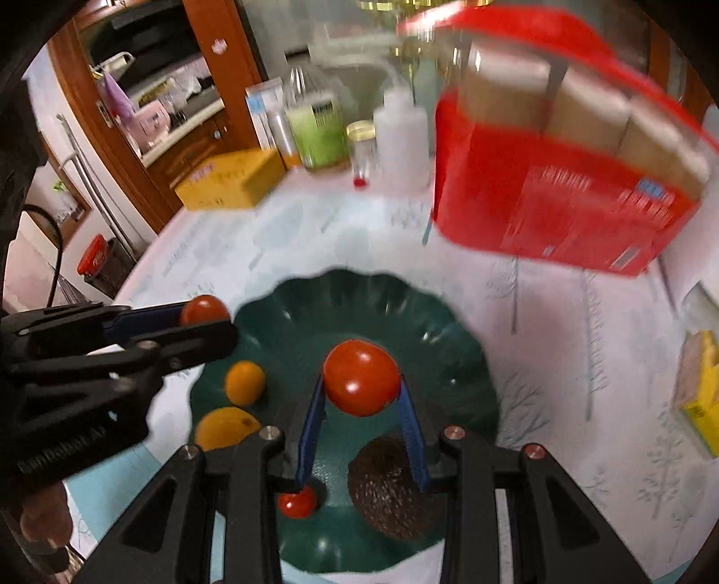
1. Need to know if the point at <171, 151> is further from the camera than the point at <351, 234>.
Yes.
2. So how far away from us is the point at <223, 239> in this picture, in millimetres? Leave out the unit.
330
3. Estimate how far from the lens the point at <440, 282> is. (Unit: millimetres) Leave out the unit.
243
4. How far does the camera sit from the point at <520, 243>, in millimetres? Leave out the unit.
221
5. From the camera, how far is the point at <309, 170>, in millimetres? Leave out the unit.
355
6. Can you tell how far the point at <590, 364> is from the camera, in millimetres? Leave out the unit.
176
